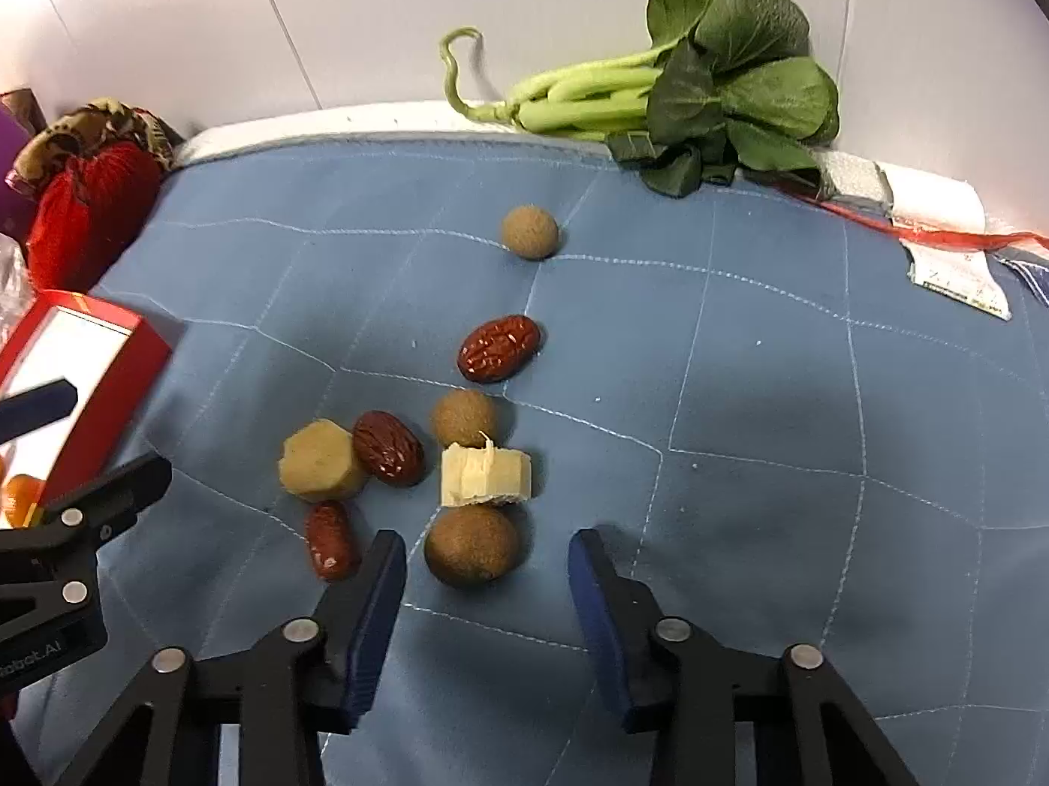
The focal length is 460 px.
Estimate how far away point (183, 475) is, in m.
0.175
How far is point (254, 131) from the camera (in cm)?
32.1
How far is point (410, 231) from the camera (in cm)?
21.0
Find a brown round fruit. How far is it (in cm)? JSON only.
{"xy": [471, 546], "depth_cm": 12.5}
